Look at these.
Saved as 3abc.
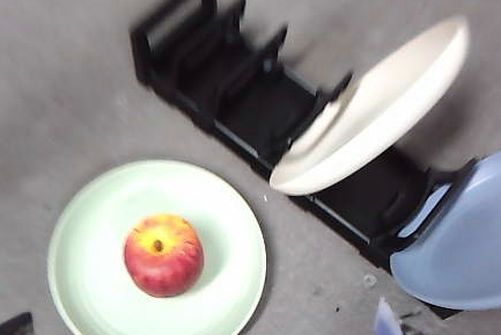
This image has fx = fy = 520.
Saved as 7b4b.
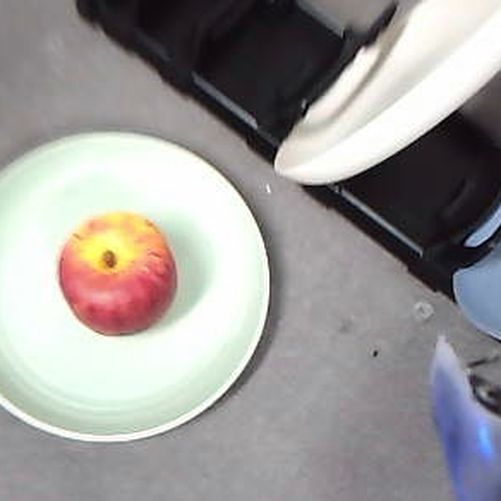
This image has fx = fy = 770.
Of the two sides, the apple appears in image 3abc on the left.
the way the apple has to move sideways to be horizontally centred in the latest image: right.
